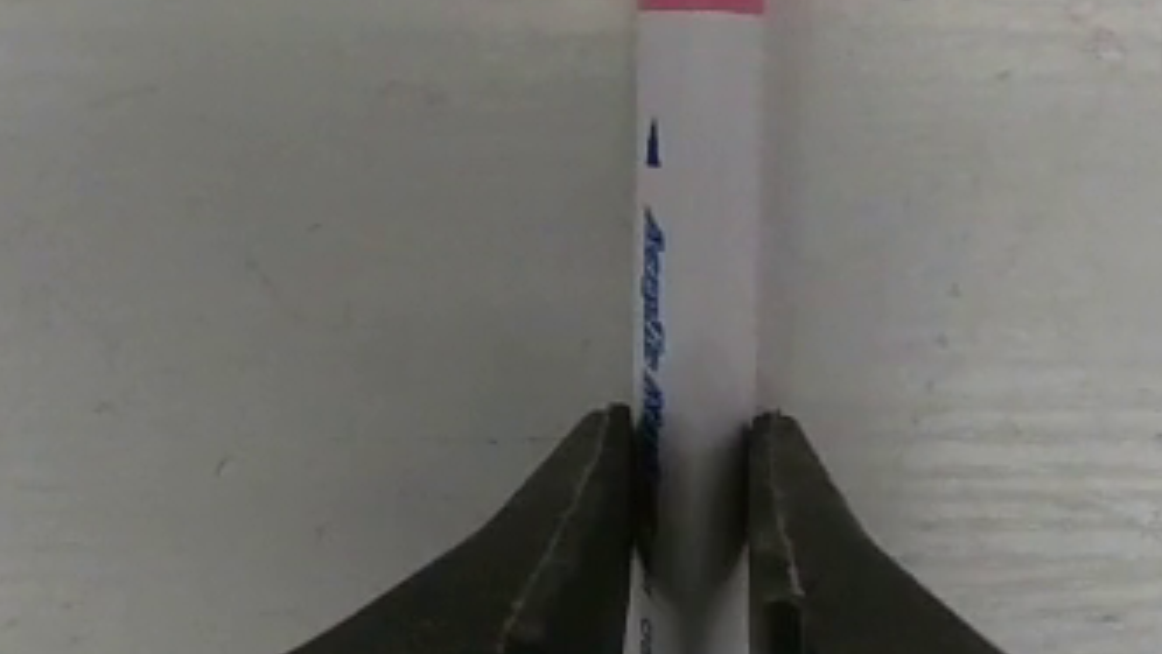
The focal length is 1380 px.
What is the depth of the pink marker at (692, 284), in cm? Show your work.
Actual span ≈ 1.2 cm
Edge pixels: (638, 284), (757, 285)
Span in the image = √((757 − 638)² + (285 − 284)²) = 119 px
Distance = focal length × actual span / span in the image = 1380 × 1.2 / 119 = 13.9 cm
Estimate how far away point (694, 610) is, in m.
0.14
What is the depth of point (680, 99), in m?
0.14
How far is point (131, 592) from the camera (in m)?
0.15
